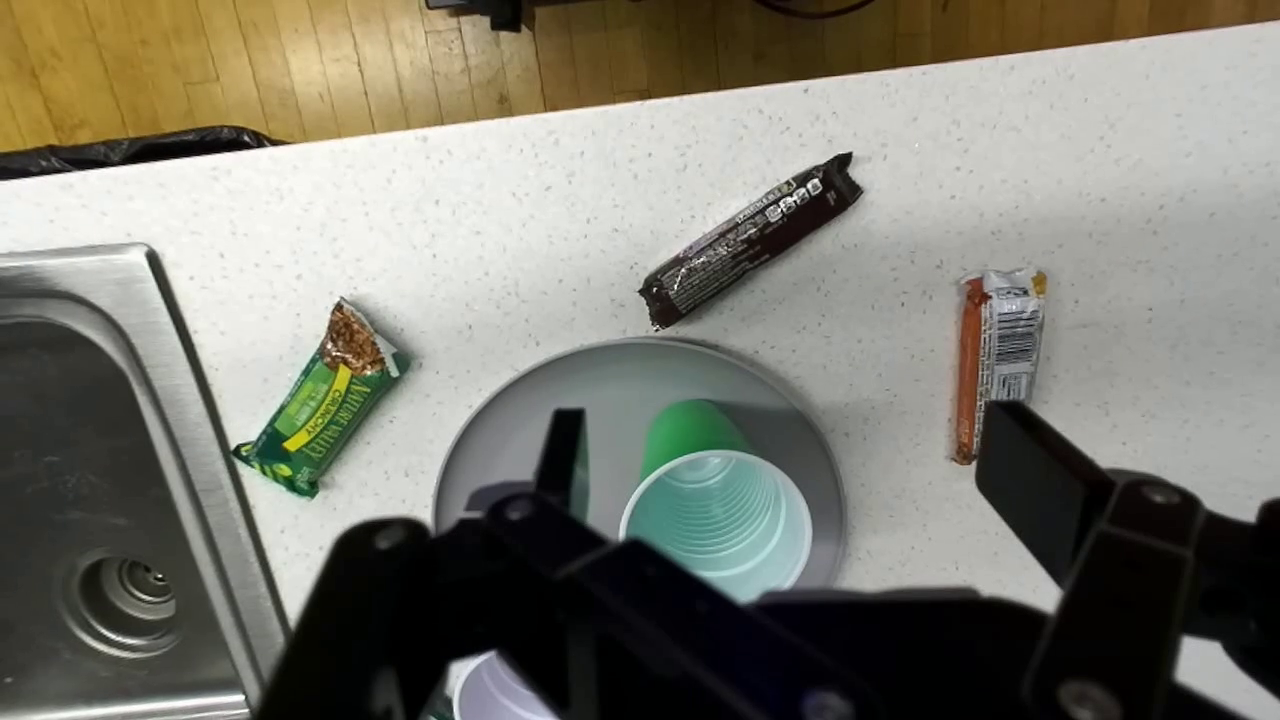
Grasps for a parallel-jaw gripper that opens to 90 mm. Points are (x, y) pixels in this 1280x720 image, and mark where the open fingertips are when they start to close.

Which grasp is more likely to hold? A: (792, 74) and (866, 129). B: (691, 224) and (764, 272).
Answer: B

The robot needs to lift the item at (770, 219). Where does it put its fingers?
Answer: [[721, 199], [768, 273]]

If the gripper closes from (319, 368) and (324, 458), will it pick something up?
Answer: No

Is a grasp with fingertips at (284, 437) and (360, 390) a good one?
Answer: No

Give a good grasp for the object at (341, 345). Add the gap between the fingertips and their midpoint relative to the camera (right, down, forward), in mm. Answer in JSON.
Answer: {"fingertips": [[285, 370], [377, 431]], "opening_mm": 65, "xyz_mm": [-193, 30, 448]}

